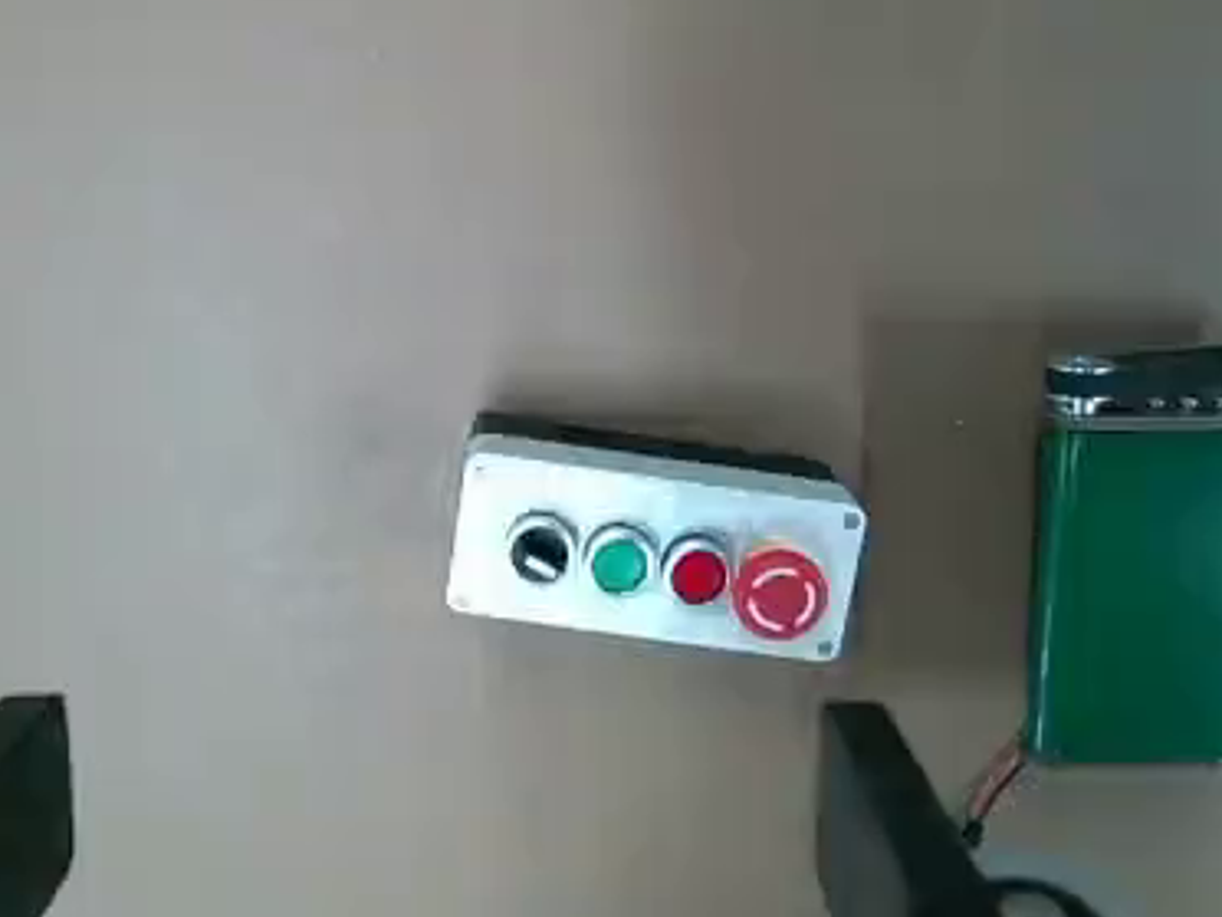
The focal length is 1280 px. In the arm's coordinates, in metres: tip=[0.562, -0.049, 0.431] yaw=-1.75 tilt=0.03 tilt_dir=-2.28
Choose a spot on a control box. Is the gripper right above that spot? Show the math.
Control box: at (606, 534)
Spot straight below the gripper: (492, 283)
Gap right in the picture: about 0.047 m
Gap up in the picture: about -0.096 m
Picture right, in the arm's axes = (cos(yaw), sin(yaw)) = (cos(-1.75), sin(-1.75)) = (-0.178, -0.984)
Picture up, in the arm's axes = (-sin(yaw), cos(yaw)) = (0.984, -0.178)
Move = gap right * picture right + gap up * picture up = 0.047 * (-0.178, -0.984) + (-0.096) * (0.984, -0.178) = (-0.103, -0.029) m
Goal = tip + move = (0.562, -0.049) + (-0.103, -0.029) = (0.459, -0.078) m
Distance to move = sqrt((-0.103)^2 + (-0.029)^2) = 0.107 m
Lined up (within 0.02 m)? 0.107 >= 0.02, so no
